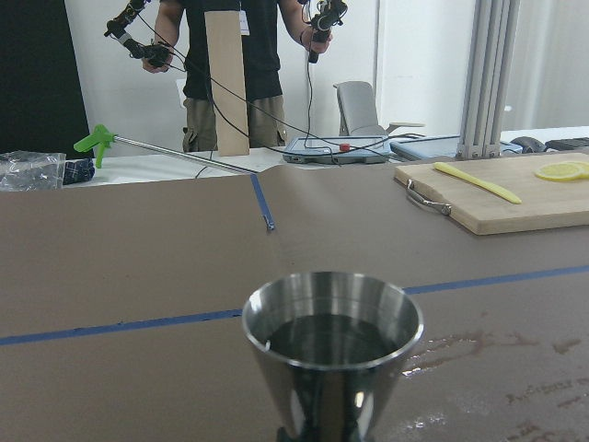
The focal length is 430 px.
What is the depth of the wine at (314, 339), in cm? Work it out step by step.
True span ~ 5.4 cm
Opposite edges: (268, 339), (386, 339)
Span in the image = 386 - 268 = 118 px
Distance = focal length * true span / span in the image = 430 * 5.4 / 118 = 19.7 cm
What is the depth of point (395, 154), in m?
1.205
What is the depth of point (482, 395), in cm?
25.1
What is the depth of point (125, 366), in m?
0.285
